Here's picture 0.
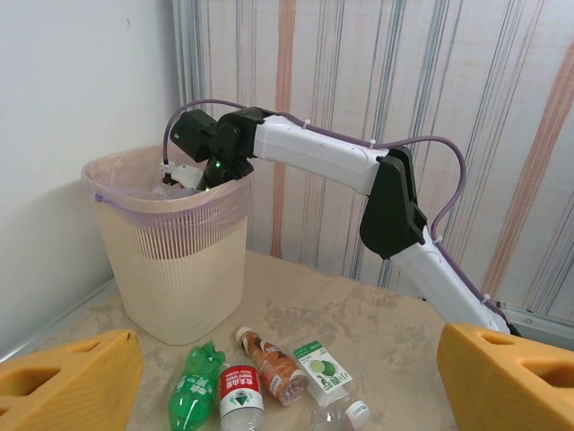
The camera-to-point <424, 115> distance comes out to 699 mm.
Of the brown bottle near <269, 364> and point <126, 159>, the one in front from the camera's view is the brown bottle near <269, 364>.
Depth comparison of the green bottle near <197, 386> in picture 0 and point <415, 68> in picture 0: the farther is point <415, 68> in picture 0.
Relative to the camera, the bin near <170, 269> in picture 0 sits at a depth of 546 mm.
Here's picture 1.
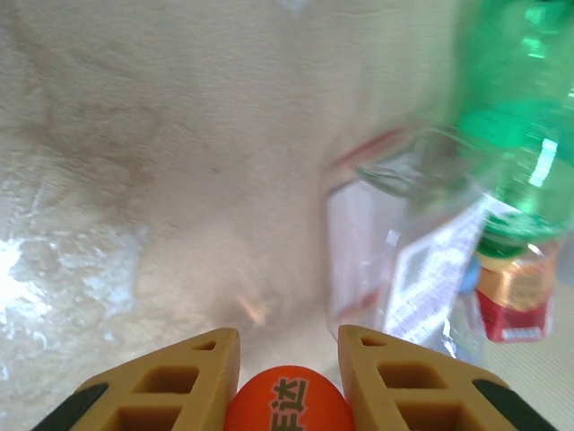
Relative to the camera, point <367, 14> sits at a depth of 109 mm.
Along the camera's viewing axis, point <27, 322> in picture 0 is 697 mm out.
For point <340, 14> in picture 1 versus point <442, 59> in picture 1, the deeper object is point <442, 59> in picture 1.
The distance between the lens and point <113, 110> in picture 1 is 83 mm.
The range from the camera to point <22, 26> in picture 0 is 572 mm.
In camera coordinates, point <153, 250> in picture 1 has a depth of 112 mm.
